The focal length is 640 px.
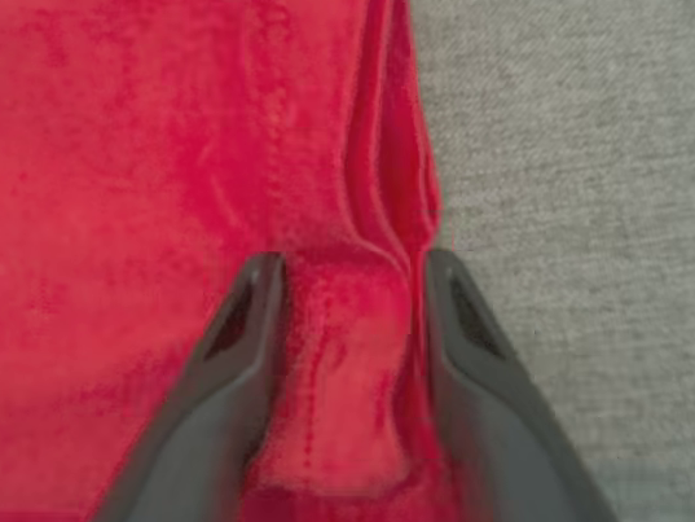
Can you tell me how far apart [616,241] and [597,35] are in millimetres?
35

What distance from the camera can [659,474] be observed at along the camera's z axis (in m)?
0.087

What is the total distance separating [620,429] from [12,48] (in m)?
0.112

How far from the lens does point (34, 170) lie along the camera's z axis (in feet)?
0.343

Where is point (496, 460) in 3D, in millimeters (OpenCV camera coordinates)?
(16, 21, 70)

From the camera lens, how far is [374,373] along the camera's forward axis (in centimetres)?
9.0

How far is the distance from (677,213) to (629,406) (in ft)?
0.096

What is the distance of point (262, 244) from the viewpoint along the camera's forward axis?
0.101m

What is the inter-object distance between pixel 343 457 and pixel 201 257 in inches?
1.51

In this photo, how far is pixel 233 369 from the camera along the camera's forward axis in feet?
0.266

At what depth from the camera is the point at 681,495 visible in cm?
8.7

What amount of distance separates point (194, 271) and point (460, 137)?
0.047 m

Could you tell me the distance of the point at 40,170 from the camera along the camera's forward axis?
104 mm

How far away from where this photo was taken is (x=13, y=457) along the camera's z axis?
0.095m

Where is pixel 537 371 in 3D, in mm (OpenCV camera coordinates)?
(27, 15, 92)

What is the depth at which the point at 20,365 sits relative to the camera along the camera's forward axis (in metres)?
0.098

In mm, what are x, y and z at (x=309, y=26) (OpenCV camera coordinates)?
(-5, -35, 93)

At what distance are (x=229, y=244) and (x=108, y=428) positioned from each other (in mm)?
33
